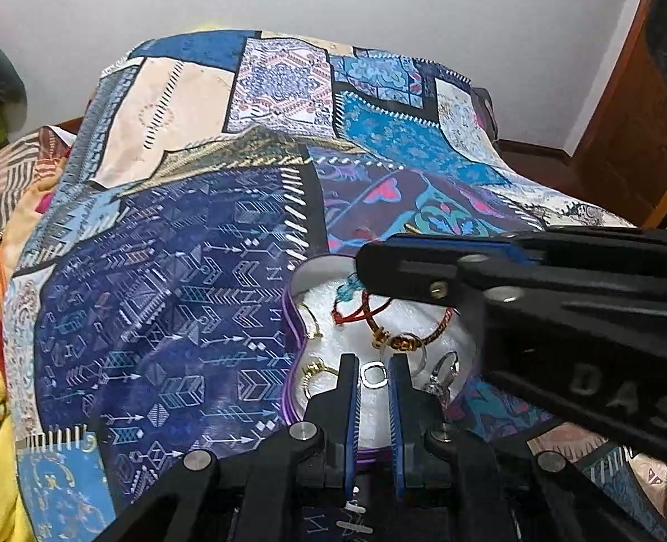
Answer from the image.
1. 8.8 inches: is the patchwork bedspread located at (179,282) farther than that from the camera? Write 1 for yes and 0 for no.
0
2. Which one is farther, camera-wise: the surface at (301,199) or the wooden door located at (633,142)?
the wooden door located at (633,142)
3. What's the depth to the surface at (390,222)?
about 22.8 centimeters
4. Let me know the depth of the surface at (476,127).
about 65.8 centimeters
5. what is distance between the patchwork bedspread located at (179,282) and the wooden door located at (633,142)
about 214.9 centimeters
